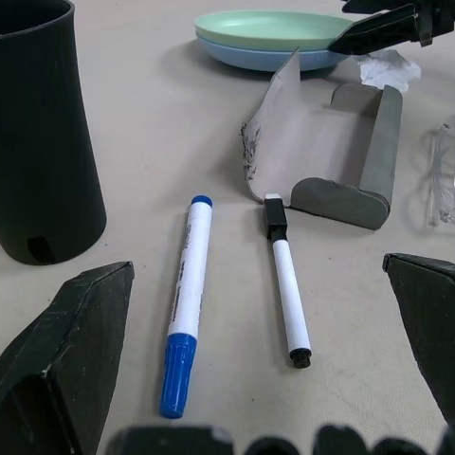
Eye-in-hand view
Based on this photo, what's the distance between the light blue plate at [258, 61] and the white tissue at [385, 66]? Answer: About 0.117 m.
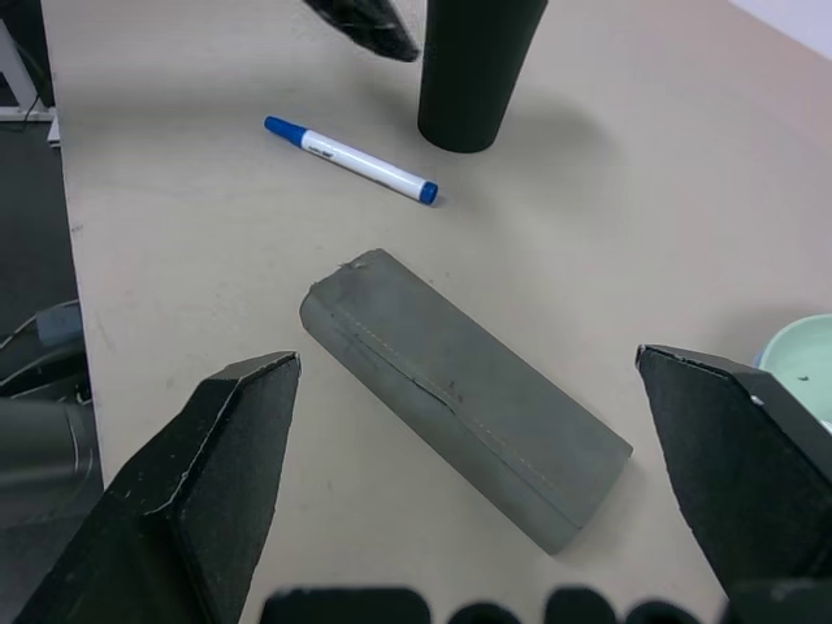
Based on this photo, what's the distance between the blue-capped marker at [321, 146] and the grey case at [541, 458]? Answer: About 0.227 m.
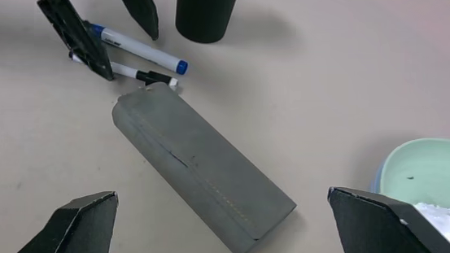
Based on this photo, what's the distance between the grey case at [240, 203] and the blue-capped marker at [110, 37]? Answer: About 0.210 m.
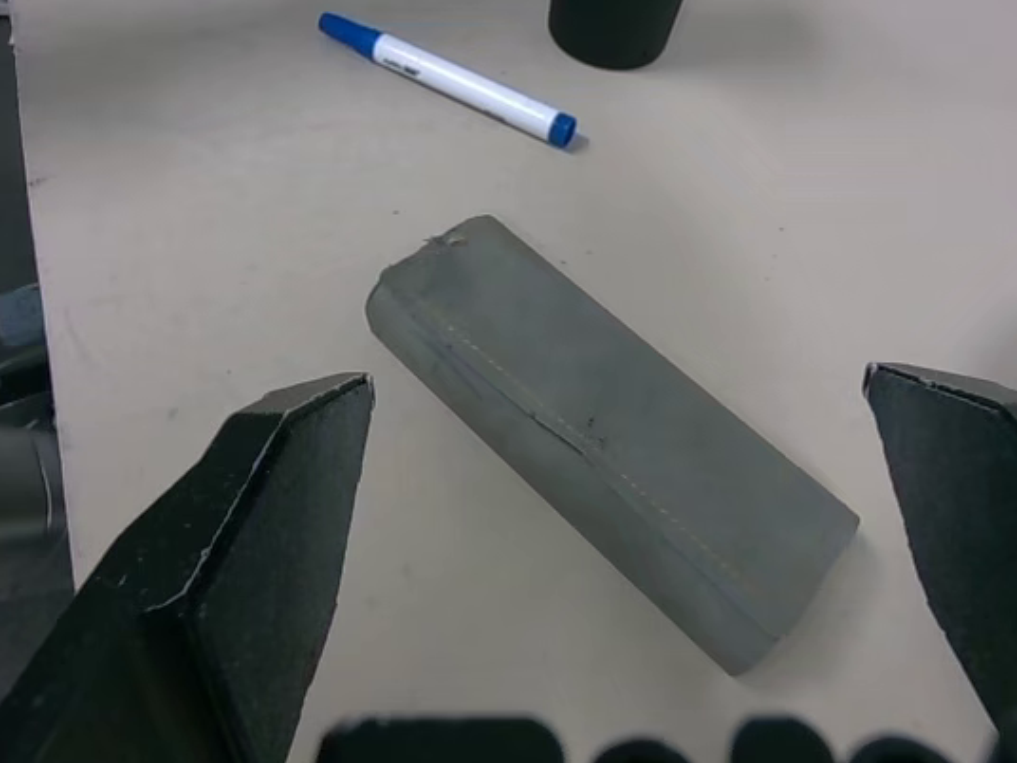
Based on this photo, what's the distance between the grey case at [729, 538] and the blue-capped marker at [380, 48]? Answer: About 0.241 m.
